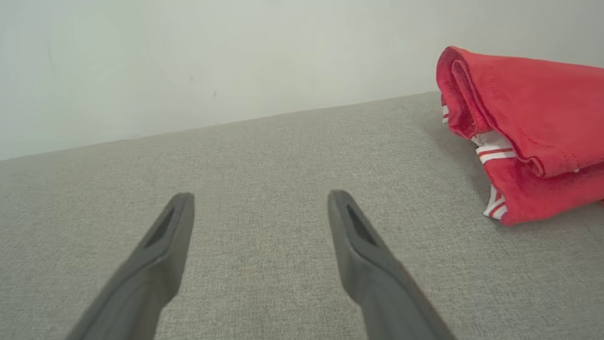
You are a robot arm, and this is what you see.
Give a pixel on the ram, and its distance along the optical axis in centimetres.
I can't see the ram here.
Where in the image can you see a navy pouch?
I'd need a view that shows the navy pouch, and this one doesn't.
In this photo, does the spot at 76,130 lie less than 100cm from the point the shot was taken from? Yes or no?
yes
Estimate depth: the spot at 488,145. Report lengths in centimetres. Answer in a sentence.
The camera is 26.2cm from the spot at 488,145.
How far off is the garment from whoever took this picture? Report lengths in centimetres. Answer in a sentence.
That's 23.6cm.
